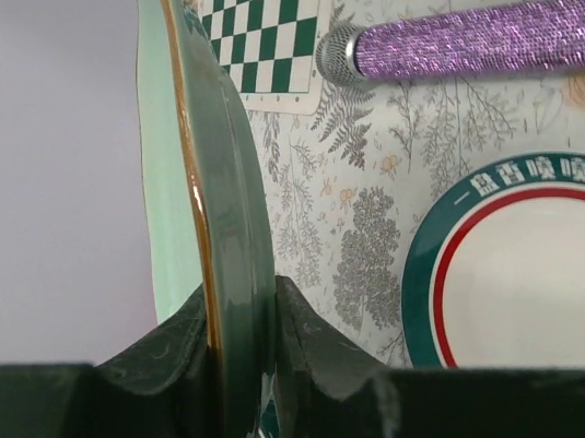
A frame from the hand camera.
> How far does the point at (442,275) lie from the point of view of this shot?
13.4 in
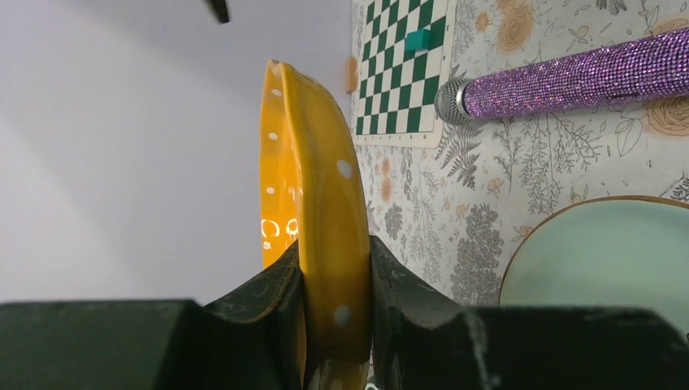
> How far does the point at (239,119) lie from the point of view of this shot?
27.6 in
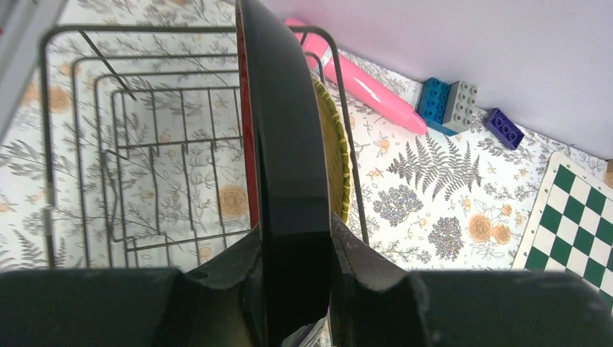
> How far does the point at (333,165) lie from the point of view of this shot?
8.4 in
